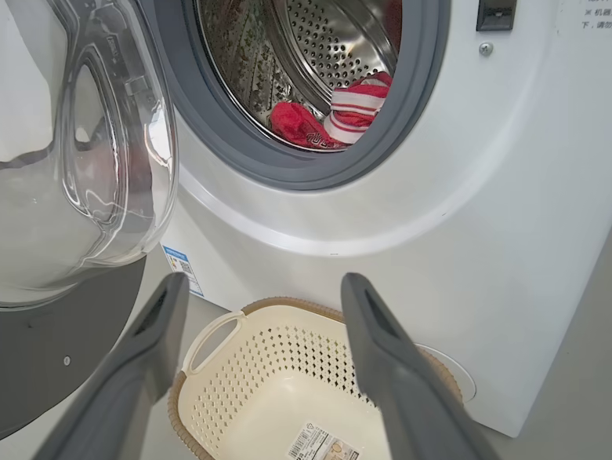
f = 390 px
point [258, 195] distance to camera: 50.6 cm
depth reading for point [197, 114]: 48.7 cm
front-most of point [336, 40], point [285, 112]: point [285, 112]
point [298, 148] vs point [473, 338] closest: point [473, 338]
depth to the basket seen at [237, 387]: 55.1 cm
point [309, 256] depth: 48.8 cm
